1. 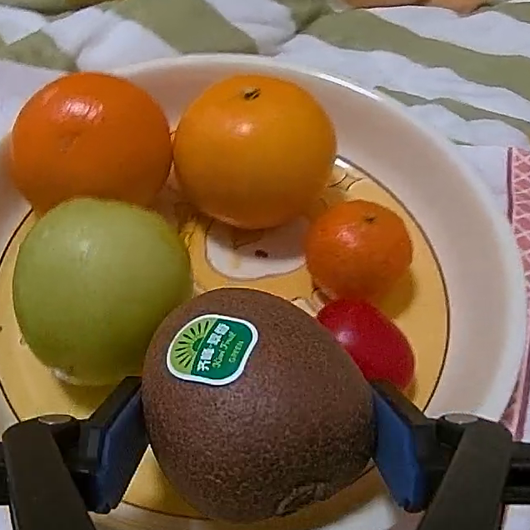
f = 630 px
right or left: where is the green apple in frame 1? left
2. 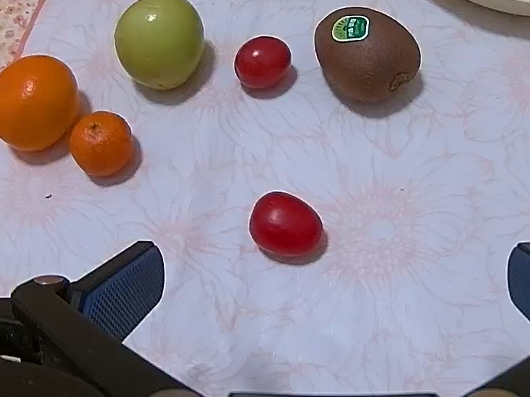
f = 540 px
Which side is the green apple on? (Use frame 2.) left
